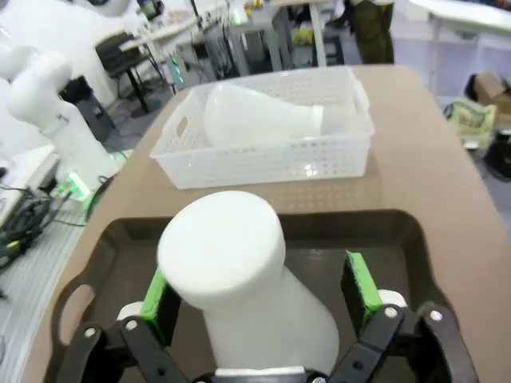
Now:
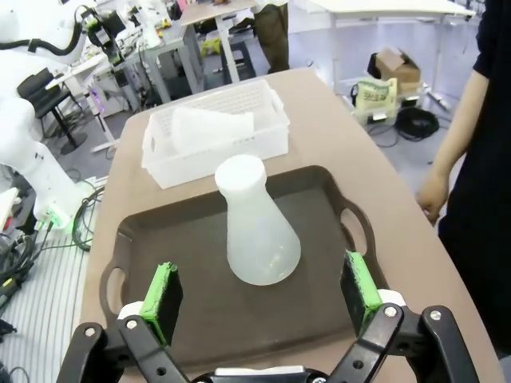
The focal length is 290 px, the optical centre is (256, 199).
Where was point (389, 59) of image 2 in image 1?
[489, 83]
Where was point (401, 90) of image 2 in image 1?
[498, 120]
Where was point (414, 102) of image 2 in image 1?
[507, 138]
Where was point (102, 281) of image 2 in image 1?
[60, 299]
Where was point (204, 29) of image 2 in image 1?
[300, 18]
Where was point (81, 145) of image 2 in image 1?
[151, 112]
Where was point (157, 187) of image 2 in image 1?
[172, 186]
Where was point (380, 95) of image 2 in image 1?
[475, 121]
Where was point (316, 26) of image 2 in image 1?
[415, 35]
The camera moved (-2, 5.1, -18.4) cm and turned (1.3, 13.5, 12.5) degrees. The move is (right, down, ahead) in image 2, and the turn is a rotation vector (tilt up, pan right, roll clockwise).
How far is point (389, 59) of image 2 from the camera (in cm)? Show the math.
Match in image 1: (489, 83)
Lens distortion: too large to triangulate
Depth by eye ≈ 186.8 cm
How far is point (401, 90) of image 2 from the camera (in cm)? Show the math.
Match in image 1: (498, 120)
Lens distortion: too large to triangulate
Depth by eye ≈ 187.9 cm
